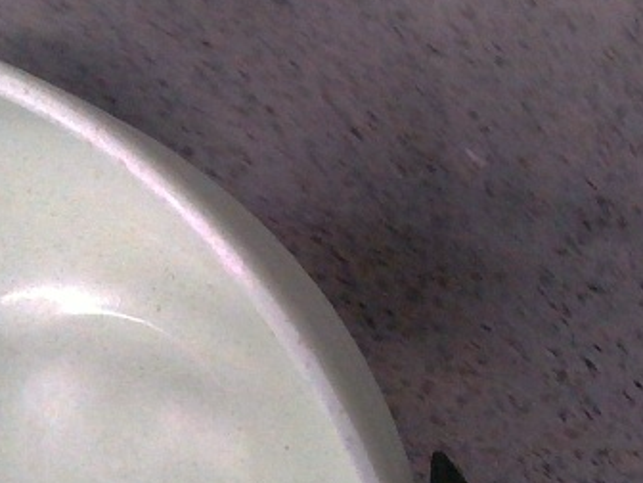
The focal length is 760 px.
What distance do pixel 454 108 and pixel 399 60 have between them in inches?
0.83

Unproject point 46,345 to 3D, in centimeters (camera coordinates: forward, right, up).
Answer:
(13.9, -5.0, -1.9)

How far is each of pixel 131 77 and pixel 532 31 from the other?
0.380ft

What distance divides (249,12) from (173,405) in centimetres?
13.3

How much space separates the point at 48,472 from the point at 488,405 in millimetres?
107

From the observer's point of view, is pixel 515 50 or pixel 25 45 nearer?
pixel 515 50

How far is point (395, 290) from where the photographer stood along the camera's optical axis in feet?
0.664

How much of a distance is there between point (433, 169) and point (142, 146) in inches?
5.57

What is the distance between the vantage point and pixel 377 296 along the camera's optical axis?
20.3 centimetres

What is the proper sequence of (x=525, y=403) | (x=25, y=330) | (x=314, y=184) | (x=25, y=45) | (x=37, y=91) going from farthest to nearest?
1. (x=25, y=45)
2. (x=314, y=184)
3. (x=525, y=403)
4. (x=25, y=330)
5. (x=37, y=91)

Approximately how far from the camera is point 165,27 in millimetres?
232

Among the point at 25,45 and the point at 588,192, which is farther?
the point at 25,45

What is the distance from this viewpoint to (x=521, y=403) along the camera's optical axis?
0.190 m

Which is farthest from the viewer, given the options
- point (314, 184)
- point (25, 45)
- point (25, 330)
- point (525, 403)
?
point (25, 45)

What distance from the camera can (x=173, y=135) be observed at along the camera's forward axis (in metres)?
0.225

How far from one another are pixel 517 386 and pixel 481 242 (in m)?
0.038

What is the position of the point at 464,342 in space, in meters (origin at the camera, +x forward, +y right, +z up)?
(0.196, 0.037, -0.026)

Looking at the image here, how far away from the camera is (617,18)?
20.5 cm

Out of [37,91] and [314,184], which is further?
[314,184]

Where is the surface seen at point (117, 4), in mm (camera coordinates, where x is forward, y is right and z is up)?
(237, -62, 71)

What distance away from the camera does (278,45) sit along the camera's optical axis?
0.224 meters

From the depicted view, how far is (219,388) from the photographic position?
5.17 inches

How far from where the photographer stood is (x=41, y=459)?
14.2 cm
